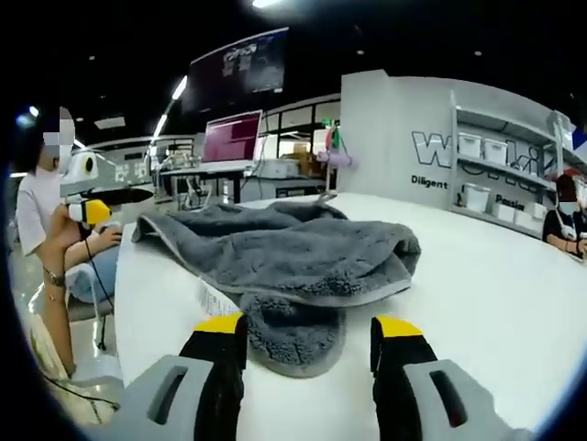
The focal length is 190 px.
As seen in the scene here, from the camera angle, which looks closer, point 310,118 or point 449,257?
point 449,257

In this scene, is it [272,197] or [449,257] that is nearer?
[449,257]

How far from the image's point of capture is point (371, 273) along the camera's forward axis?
0.502 ft

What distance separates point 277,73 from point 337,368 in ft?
2.71

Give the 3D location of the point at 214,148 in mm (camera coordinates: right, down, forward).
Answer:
(-433, -388, 791)

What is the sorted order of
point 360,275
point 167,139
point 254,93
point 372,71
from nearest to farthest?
point 360,275, point 254,93, point 372,71, point 167,139

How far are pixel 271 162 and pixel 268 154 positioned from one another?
2.83 m

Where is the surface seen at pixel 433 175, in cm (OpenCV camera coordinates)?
(172.4, -72.9, 213.4)

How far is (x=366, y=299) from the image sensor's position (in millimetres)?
134

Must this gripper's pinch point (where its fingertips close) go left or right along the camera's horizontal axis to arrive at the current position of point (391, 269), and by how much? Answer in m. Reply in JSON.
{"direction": "right", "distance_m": 0.066}

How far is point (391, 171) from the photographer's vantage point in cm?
246.8

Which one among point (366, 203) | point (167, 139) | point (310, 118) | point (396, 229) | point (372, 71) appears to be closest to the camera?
point (396, 229)

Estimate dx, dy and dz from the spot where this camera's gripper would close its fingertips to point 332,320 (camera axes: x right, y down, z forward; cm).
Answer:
(0.9, 1.3, 0.8)

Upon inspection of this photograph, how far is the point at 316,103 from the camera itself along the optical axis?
360.7 cm

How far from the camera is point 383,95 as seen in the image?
7.129 ft

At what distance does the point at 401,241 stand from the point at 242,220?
0.738 ft

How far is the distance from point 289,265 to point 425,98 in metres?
3.04

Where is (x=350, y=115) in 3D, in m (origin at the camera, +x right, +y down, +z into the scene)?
(0.687, -1.736, 2.517)

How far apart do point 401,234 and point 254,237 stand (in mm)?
159

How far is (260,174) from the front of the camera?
2435mm

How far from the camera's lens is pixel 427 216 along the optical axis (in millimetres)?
645

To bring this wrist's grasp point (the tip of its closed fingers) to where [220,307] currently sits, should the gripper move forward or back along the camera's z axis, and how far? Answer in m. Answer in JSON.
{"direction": "forward", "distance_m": 0.030}

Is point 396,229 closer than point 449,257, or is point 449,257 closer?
point 396,229

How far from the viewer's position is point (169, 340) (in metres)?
0.11

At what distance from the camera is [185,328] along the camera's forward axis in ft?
0.40

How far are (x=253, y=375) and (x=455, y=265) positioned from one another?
322 millimetres

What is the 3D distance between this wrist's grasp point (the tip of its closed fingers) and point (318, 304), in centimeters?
0.5
